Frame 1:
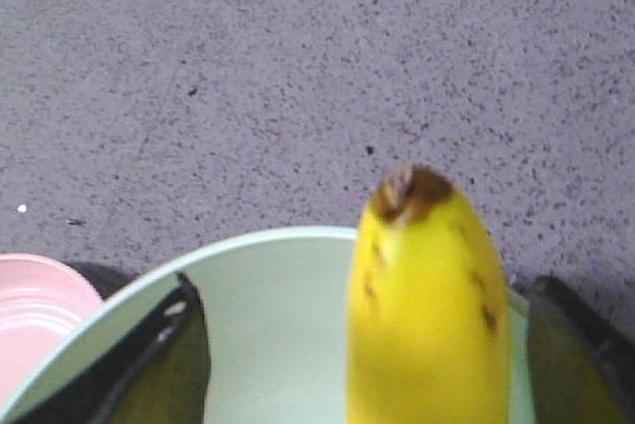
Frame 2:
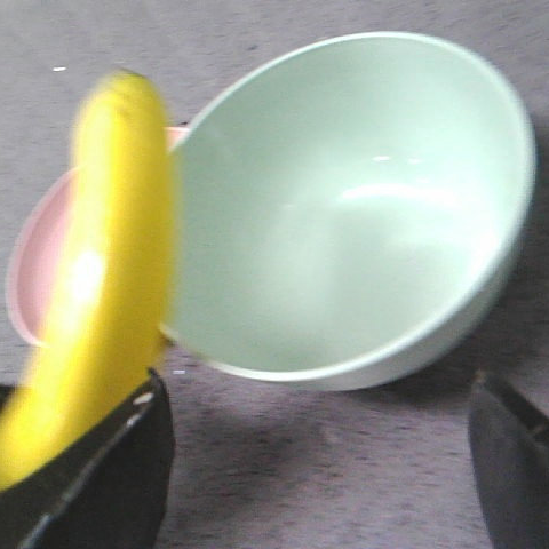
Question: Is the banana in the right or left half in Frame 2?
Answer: left

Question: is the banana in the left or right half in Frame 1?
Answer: right

